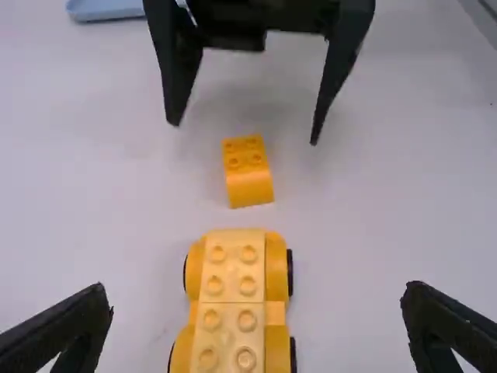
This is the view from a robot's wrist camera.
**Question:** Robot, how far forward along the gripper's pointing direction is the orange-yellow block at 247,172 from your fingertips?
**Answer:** 0.125 meters

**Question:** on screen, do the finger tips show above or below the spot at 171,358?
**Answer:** above

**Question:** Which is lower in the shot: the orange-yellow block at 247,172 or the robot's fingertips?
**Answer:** the robot's fingertips

